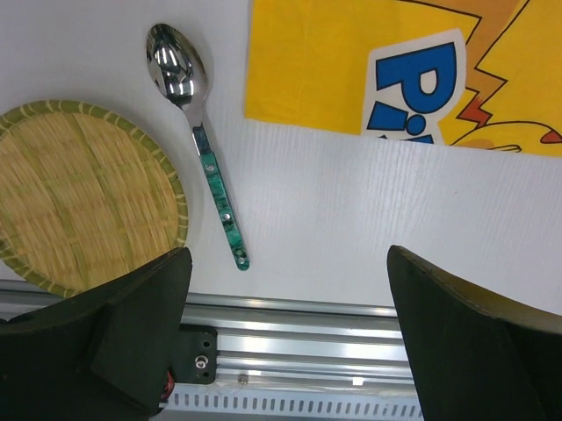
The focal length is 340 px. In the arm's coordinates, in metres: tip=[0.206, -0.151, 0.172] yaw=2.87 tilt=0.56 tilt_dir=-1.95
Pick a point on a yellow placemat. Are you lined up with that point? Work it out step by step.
Yellow placemat: pixel (308, 60)
Spot straight below the gripper: (278, 176)
Gap right in the image ≈ 0.026 m
Gap up in the image ≈ 0.093 m
Image right, in the arm's axes = (cos(yaw), sin(yaw)) = (cos(2.87), sin(2.87)) = (-0.963, 0.268)
Image up, in the arm's axes = (-sin(yaw), cos(yaw)) = (-0.268, -0.963)
Move = gap right × image right + gap up × image up = 0.026 × (-0.963, 0.268) + 0.093 × (-0.268, -0.963) = (-0.050, -0.083) m
New position = tip + move = (0.206, -0.151) + (-0.050, -0.083) = (0.156, -0.234) m
Length of the move = √((-0.050)² + (-0.083)²) = 0.097 m
Lined up (within 0.02 m)? 0.097 ≥ 0.02, so no
